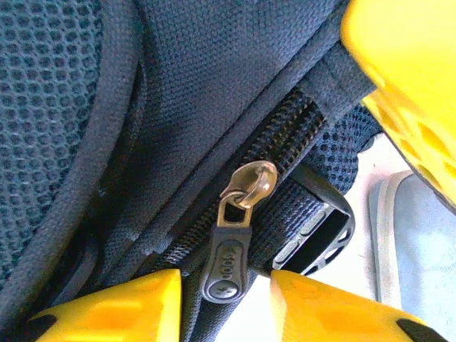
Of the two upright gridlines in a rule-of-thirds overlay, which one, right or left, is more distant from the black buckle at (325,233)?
Left.

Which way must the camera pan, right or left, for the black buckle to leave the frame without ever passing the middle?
Left.

